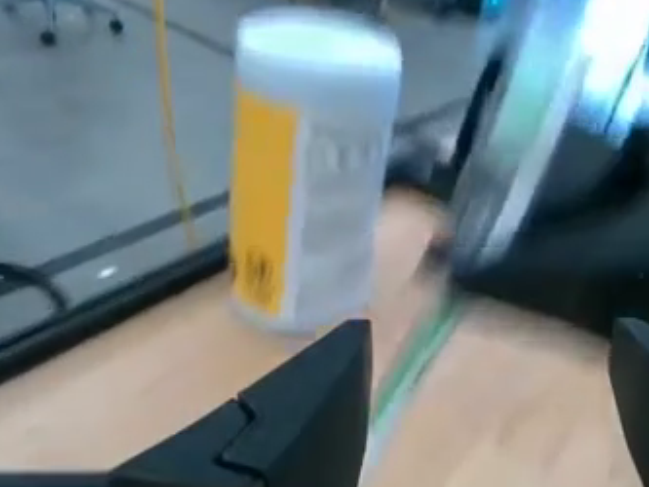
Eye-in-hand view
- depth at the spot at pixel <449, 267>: 15.9 cm
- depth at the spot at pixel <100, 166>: 235.7 cm
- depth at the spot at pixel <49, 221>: 205.6 cm
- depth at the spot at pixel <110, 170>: 234.0 cm
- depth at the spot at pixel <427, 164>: 69.9 cm
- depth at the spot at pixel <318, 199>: 41.2 cm
